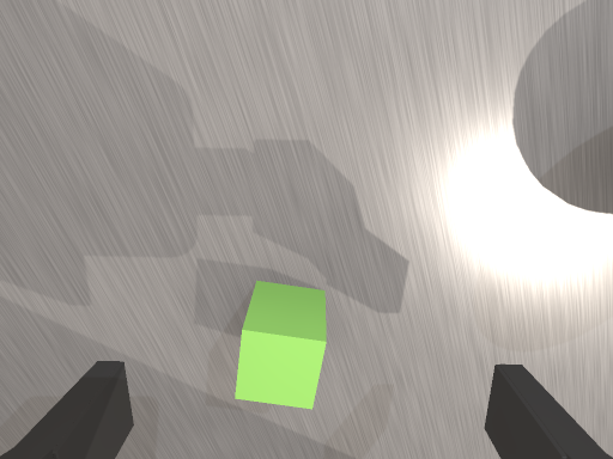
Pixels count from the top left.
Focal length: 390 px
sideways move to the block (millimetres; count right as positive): -8
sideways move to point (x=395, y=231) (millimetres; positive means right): 29
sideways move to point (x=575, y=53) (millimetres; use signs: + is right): 74
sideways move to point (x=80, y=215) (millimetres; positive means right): -77
